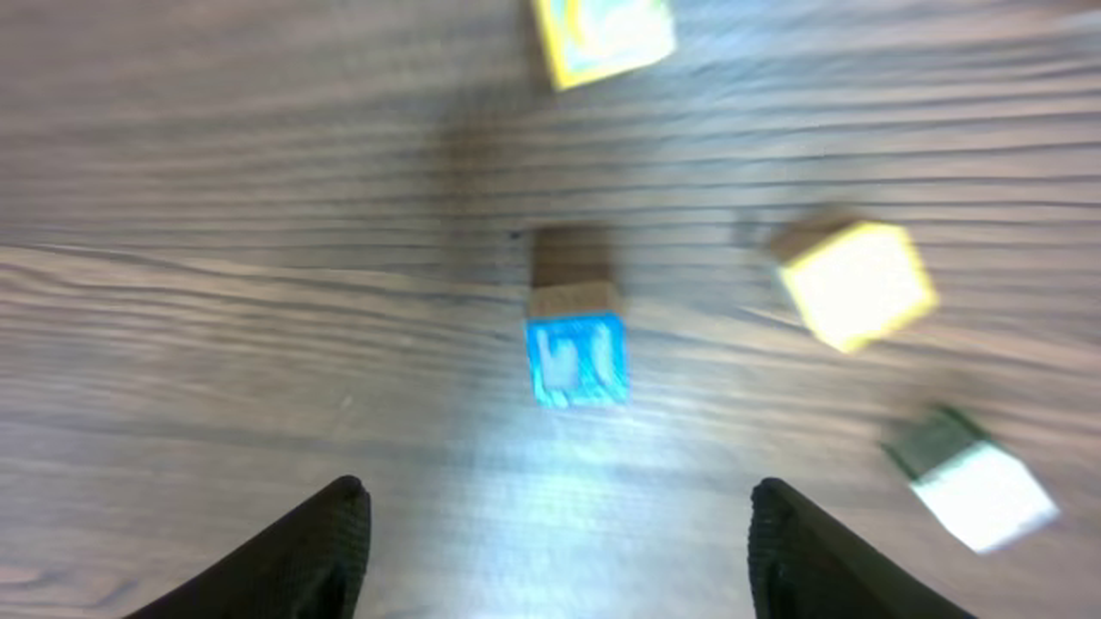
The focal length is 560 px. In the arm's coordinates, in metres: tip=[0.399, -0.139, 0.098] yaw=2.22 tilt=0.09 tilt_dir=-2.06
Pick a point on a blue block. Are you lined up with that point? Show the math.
Blue block: pixel (575, 343)
Where the gripper would land: (560, 333)
Offset right in the picture ≈ 0.004 m
Offset up in the picture ≈ -0.003 m
Picture right, in the arm's axes = (cos(yaw), sin(yaw)) = (cos(2.22), sin(2.22)) = (-0.605, 0.797)
Picture up, in the arm's axes = (-sin(yaw), cos(yaw)) = (-0.797, -0.605)
Move = offset right * picture right + offset up * picture up = 0.004 * (-0.605, 0.797) + (-0.003) * (-0.797, -0.605) = (0.000, 0.005) m
Target = tip + move = (0.399, -0.139) + (0.000, 0.005) = (0.399, -0.134) m
Length of the move = sqrt(0.000^2 + 0.005^2) = 0.005 m
Lined up (within 0.02 m)? 0.005 < 0.02, so yes
